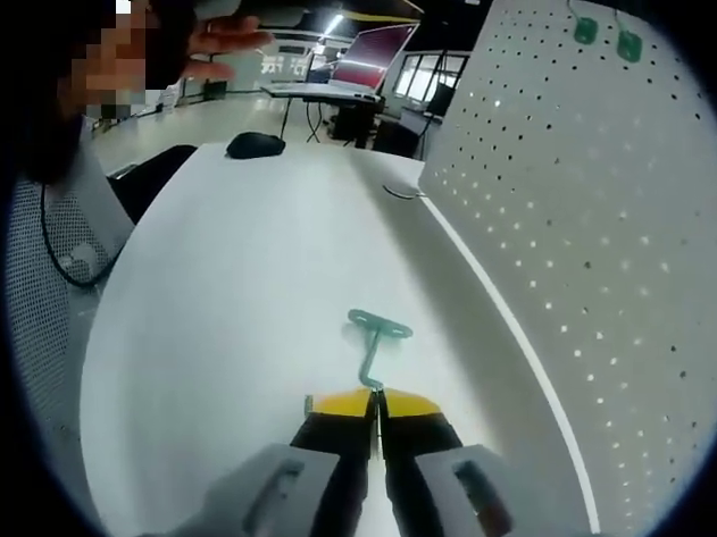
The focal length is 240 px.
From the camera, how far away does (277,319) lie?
0.154 m

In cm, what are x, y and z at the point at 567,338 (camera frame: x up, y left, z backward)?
(-5.7, -17.2, -13.7)

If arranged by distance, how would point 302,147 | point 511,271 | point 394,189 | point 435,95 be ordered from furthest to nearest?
point 435,95, point 302,147, point 394,189, point 511,271

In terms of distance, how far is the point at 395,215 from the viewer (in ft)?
0.959

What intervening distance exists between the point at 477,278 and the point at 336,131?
360.3 centimetres

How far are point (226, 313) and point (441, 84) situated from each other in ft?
9.348

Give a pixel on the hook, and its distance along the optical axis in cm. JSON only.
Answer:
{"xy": [375, 342], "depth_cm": 15.6}

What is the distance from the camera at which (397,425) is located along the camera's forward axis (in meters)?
0.070

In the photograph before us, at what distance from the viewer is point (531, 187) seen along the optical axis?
17.2 centimetres

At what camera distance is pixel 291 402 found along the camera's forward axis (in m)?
0.117

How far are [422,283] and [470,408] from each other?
118 millimetres

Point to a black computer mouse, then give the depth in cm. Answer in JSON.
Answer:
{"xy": [256, 144], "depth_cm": 32.6}

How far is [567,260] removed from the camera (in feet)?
0.464

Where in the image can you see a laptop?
(361, 64)

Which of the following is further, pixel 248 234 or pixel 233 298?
pixel 248 234

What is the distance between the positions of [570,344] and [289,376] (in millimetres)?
215

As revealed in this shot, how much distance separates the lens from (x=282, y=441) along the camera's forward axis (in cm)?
9.9

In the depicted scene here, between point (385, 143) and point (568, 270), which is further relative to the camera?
point (385, 143)

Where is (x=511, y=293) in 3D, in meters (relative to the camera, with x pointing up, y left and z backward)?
(-0.024, -0.149, -0.200)

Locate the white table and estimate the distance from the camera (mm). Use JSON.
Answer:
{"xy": [223, 293], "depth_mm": 156}

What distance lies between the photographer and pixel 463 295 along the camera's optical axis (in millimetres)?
215
